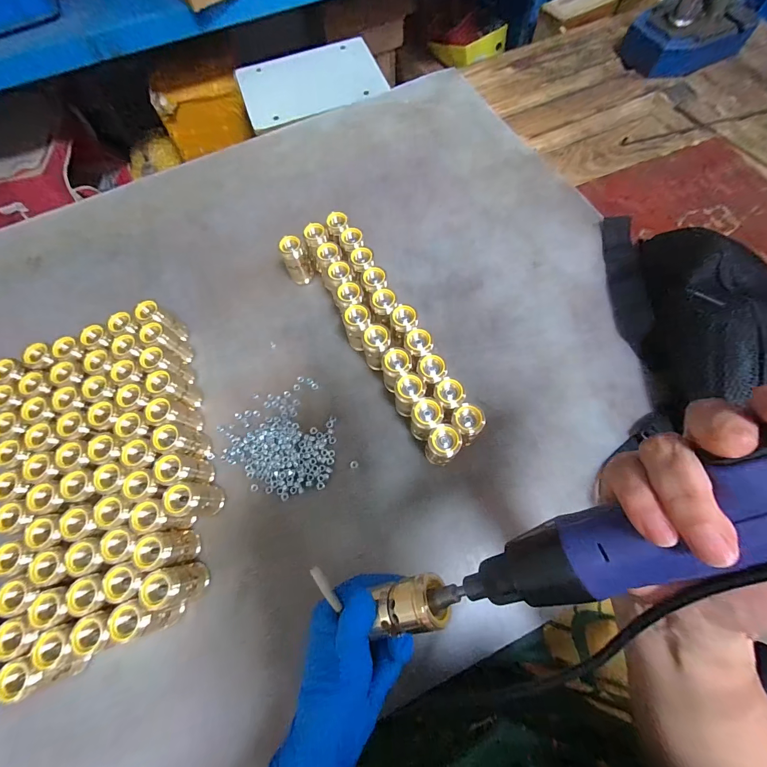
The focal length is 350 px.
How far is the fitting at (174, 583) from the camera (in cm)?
33.3
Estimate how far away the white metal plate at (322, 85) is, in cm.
86.9
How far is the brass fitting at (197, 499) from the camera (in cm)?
35.8
